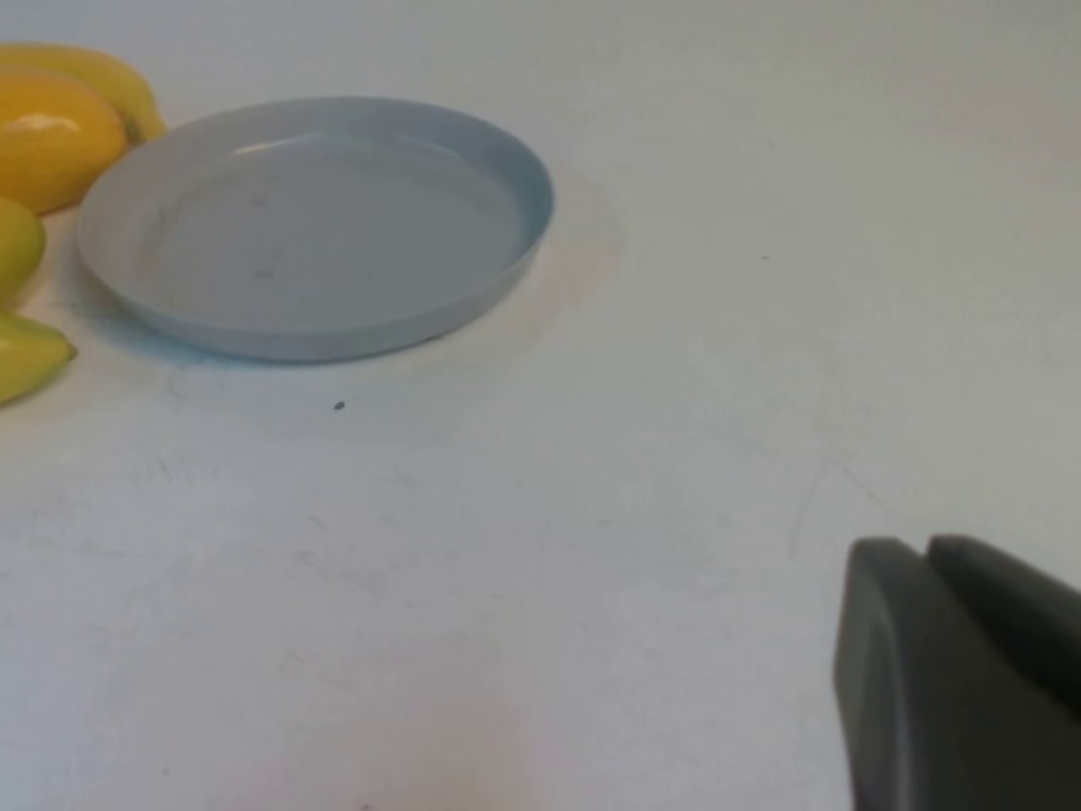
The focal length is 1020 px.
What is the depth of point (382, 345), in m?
0.38
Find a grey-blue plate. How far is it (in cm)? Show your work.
Location: (313, 222)
Endpoints: (75, 229), (546, 229)
Apparent size = 546 - 75 = 471 px
Real size: about 18.8 cm
Depth = focal length * real size / apparent size = 1020 * 18.8 / 471 = 40.7 cm
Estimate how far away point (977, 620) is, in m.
0.09
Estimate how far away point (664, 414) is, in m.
0.36
